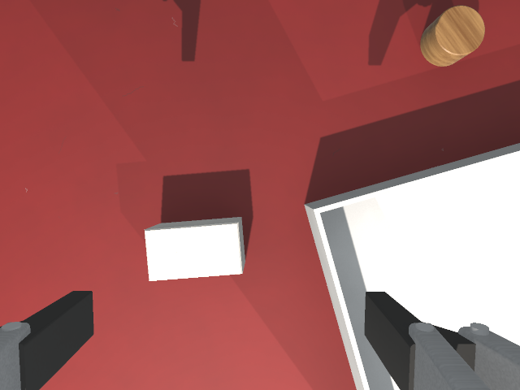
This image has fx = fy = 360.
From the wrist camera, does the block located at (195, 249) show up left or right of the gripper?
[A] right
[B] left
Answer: B
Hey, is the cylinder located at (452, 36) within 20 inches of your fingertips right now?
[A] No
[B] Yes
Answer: B
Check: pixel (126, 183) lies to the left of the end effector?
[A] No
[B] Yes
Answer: B
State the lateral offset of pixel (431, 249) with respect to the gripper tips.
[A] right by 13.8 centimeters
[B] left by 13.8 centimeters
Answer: A
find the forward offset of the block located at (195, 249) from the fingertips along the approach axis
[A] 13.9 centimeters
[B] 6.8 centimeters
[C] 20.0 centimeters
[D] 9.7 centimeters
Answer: D
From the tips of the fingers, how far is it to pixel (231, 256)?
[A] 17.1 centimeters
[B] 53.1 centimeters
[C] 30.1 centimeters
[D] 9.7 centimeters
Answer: D
